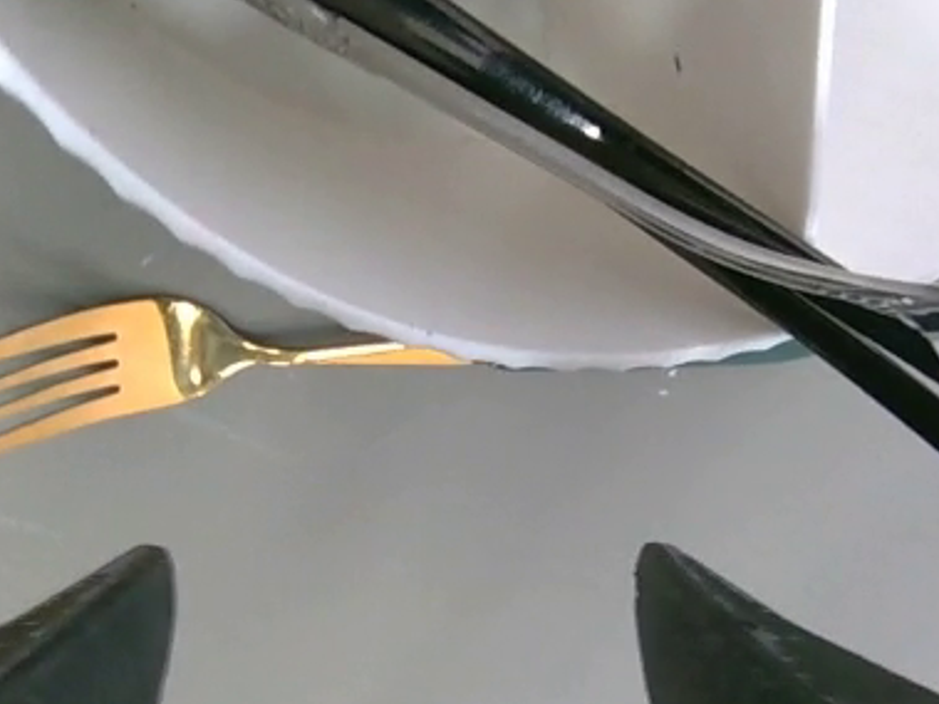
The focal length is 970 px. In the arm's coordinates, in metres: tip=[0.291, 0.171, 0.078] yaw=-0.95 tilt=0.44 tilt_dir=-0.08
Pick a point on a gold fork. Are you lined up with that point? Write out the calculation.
Gold fork: pixel (137, 355)
Spot straight below the gripper: (314, 374)
Gap right in the image: about -0.034 m
Gap up in the image: about 0.009 m
Image right, in the arm's axes = (cos(yaw), sin(yaw)) = (cos(-0.95), sin(-0.95)) = (0.582, -0.813)
Image up, in the arm's axes = (-sin(yaw), cos(yaw)) = (0.813, 0.582)
Move = gap right * image right + gap up * image up = -0.034 * (0.582, -0.813) + 0.009 * (0.813, 0.582) = (-0.012, 0.033) m
Goal = tip + move = (0.291, 0.171) + (-0.012, 0.033) = (0.279, 0.204) m
Distance to move = sqrt((-0.012)^2 + 0.033^2) = 0.035 m
Lined up (within 0.02 m)? 0.035 >= 0.02, so no
